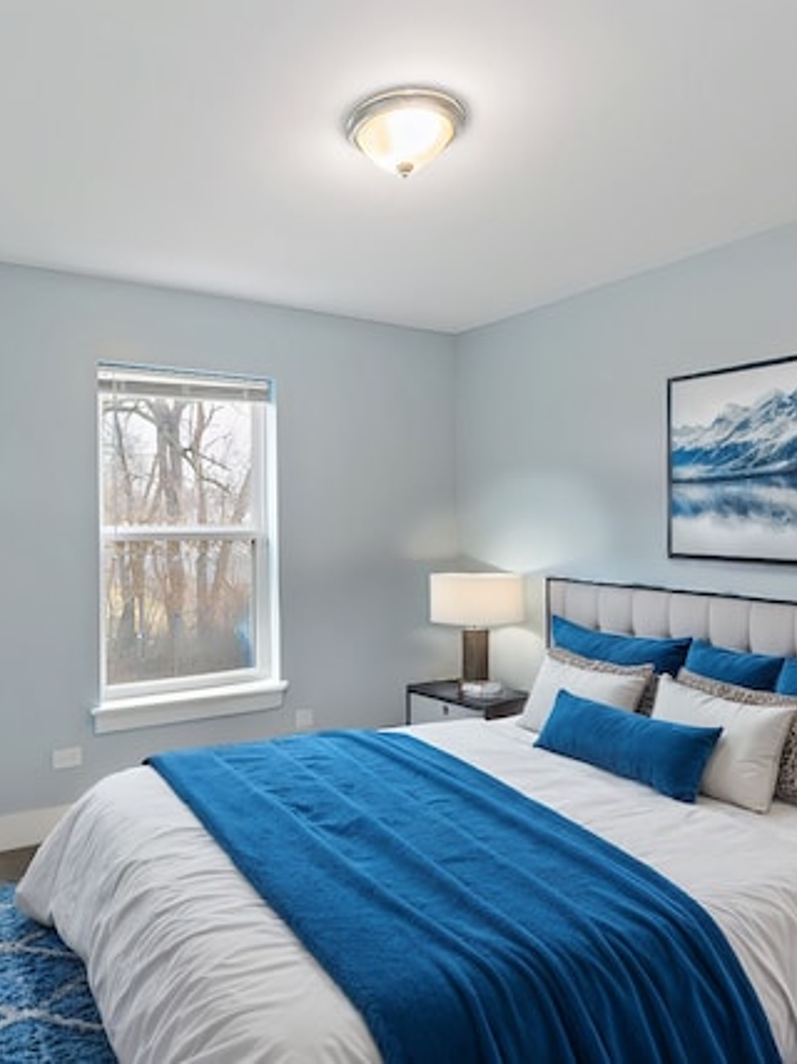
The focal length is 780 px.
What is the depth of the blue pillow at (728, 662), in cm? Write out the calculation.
Edges: (686, 657), (779, 676)
Actual size ~ 34.9 cm
Size in pixels = sqrt((779 - 686)**2 + (676 - 657)**2) = 95 px
Depth = focal length * actual size / size in pixels = 780 * 34.9 / 95 = 286.5 cm
